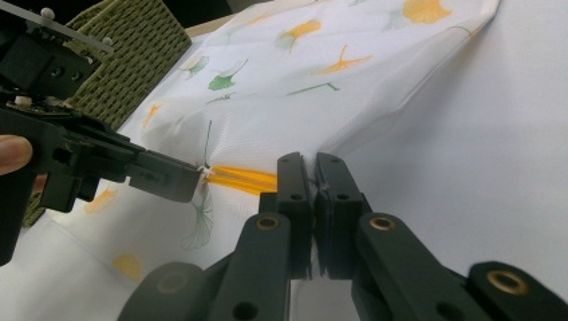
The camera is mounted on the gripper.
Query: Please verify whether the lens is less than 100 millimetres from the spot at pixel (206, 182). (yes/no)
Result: No
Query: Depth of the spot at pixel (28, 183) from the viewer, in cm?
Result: 17.5 centimetres
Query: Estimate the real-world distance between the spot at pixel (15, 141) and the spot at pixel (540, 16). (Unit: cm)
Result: 33.7 centimetres
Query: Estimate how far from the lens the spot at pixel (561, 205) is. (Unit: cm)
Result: 13.2 centimetres
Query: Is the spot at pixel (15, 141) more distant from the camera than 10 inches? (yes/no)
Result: No
